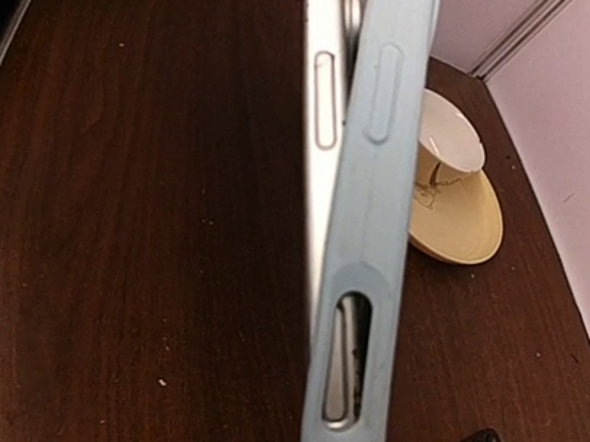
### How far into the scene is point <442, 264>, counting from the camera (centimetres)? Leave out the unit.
48.9

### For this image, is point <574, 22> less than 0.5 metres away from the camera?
No

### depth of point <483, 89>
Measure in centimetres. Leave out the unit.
78.9

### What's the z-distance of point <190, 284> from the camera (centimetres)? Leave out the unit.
34.5

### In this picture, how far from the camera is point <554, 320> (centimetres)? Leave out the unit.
54.4

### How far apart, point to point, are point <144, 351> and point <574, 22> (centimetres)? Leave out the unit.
78.5

